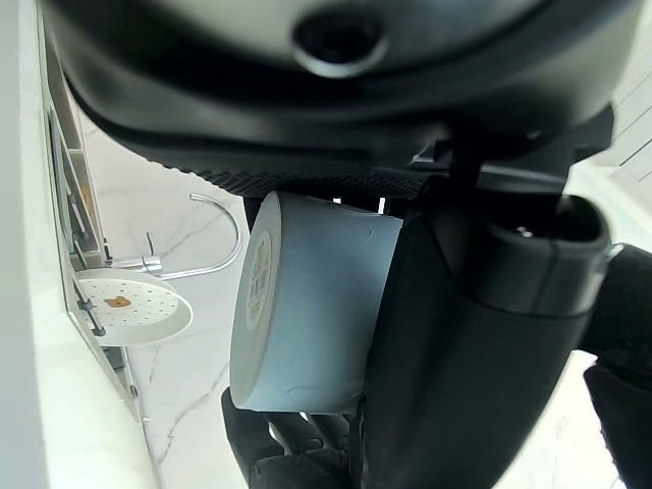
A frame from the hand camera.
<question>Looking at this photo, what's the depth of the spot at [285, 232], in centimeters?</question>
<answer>8.2 centimeters</answer>
